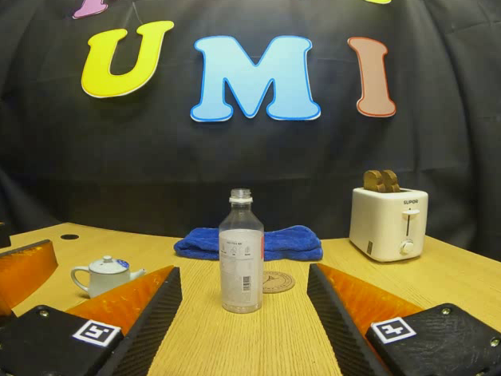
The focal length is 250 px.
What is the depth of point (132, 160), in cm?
65.5
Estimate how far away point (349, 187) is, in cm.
65.4
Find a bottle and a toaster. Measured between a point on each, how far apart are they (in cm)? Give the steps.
Bottle: at (242, 232), depth ~ 29.3 cm
Toaster: at (388, 212), depth ~ 42.1 cm
Gap across the image ~ 27.9 cm
Depth gap = 42.1 - 29.3 = 12.8 cm
Straight-line distance = sqrt(gap across the image**2 + depth gap**2) = sqrt(27.9**2 + 12.8**2) = 30.7 cm
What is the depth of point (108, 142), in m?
0.659
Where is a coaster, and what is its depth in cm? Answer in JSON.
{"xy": [278, 282], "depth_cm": 38.0}
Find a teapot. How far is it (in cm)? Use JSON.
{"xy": [108, 271], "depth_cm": 26.2}
